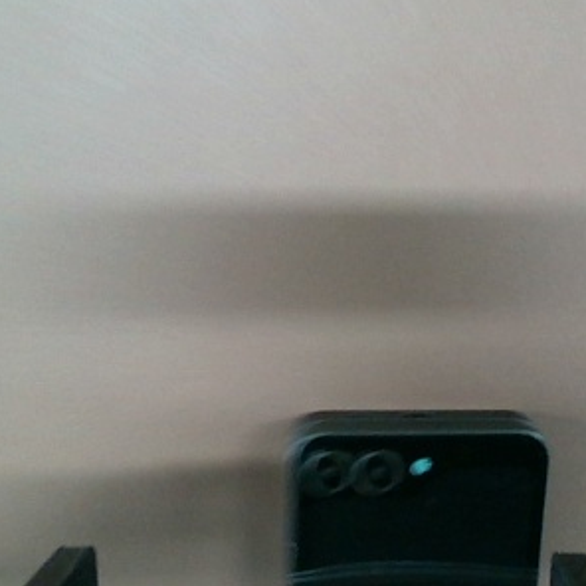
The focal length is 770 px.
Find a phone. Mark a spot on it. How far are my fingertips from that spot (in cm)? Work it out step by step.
Where the fingertips would meet: at (326, 567), depth ≈ 16.4 cm
Phone: at (414, 505), depth ≈ 20.8 cm
Ahead = object depth - fingertip depth = 20.8 - 16.4 = 4.4 cm
Right of the fingertips ≈ 2.1 cm
Down from the fingertips ≈ 0.0 cm
Distance = √(ahead² + right² + down²) = √(4.4² + 2.1² + 0.0²) = 4.9 cm
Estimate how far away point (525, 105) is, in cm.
20.3
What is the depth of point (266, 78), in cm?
19.3
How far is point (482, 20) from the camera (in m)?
0.197
